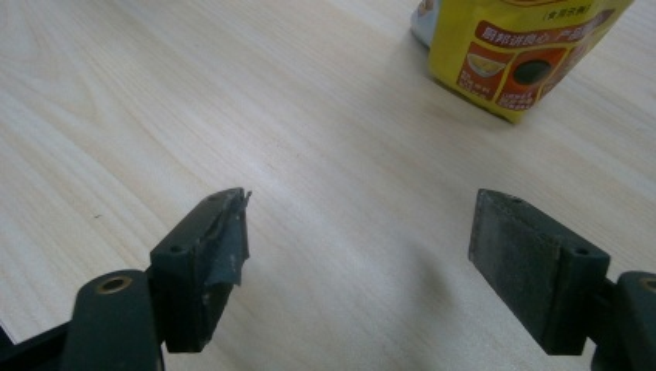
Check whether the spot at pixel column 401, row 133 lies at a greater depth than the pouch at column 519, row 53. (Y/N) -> Y.
